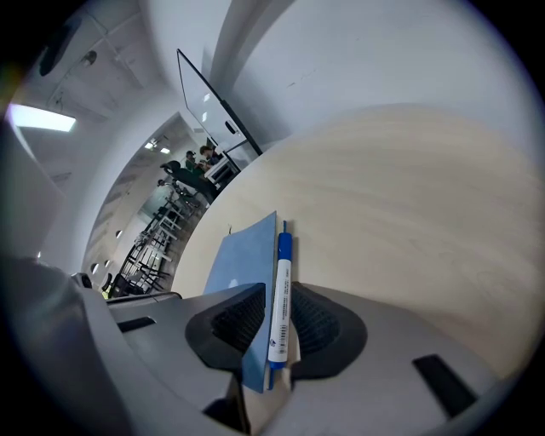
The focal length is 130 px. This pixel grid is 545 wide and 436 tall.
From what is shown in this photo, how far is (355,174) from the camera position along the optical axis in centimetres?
17.8

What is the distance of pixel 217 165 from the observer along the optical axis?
7.398ft

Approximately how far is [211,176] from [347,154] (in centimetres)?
246.2

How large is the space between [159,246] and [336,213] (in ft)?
17.55

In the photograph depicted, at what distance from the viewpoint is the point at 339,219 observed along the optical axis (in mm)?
148

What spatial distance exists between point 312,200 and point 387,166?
5.12 inches

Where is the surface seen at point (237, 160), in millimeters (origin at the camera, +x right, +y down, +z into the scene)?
(-930, -1394, 2875)

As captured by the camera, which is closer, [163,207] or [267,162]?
[267,162]

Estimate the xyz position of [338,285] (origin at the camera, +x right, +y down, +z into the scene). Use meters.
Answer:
(0.058, 0.063, 0.105)

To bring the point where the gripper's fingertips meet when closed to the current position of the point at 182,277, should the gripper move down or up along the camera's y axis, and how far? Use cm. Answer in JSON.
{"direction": "down", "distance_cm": 10.9}

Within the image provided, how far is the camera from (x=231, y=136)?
1064 millimetres

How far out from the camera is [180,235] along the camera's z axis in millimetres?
3563

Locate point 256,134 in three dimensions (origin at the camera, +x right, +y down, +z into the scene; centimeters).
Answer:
(-22.6, -100.4, 136.2)

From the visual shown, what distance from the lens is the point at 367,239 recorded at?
0.11 m

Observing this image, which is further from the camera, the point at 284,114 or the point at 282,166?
the point at 284,114

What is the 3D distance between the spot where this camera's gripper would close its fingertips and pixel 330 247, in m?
0.08

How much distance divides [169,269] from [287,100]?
12.542 feet

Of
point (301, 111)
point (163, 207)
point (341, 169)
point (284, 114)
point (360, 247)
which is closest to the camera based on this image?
point (360, 247)

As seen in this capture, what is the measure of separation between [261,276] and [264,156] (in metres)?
0.58

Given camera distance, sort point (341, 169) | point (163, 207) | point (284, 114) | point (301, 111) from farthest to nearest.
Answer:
point (163, 207) → point (284, 114) → point (301, 111) → point (341, 169)

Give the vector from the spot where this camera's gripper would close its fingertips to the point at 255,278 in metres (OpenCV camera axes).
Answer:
(-0.017, 0.021, 0.042)

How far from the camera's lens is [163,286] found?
211.2 centimetres

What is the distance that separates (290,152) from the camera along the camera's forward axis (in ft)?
1.36

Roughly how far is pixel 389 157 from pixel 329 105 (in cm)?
64.9

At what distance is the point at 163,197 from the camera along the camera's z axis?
394.7 centimetres

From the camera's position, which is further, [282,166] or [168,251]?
[168,251]

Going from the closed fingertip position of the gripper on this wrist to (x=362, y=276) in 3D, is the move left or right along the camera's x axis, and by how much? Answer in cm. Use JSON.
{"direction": "right", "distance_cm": 8.5}
